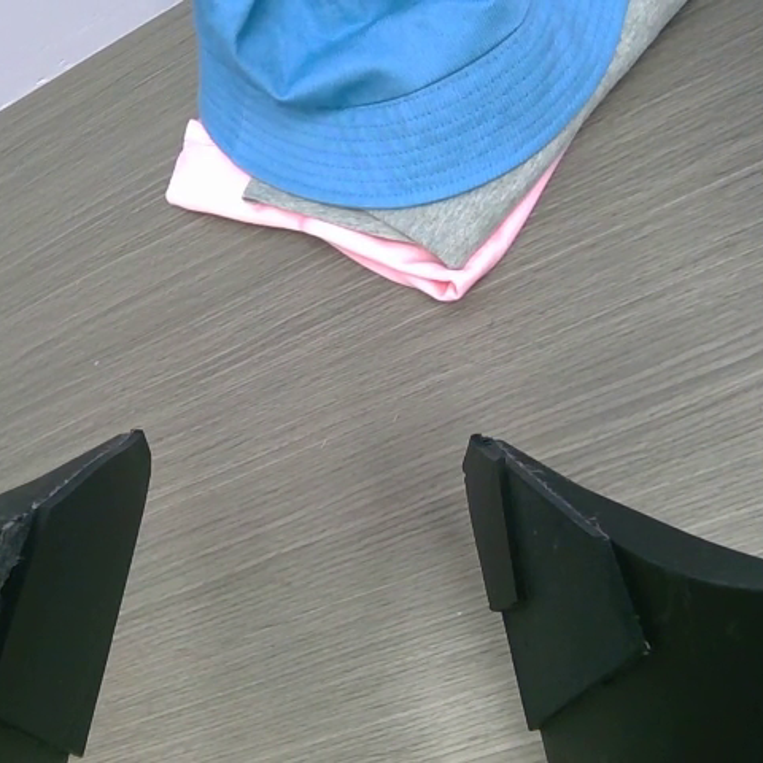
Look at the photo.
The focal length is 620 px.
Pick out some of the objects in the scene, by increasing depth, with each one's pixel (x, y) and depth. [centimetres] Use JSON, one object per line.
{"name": "gray folded cloth", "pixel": [452, 229], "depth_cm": 30.1}
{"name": "blue bucket hat", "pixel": [366, 104], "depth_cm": 30.5}
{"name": "pink folded cloth", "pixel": [204, 180], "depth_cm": 38.4}

